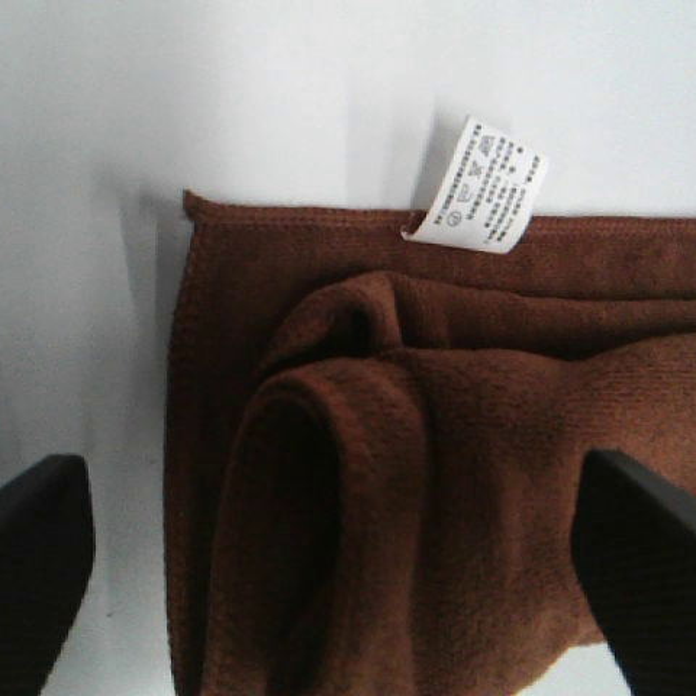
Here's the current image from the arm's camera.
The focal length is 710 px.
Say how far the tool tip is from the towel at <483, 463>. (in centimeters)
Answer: roughly 2.7cm
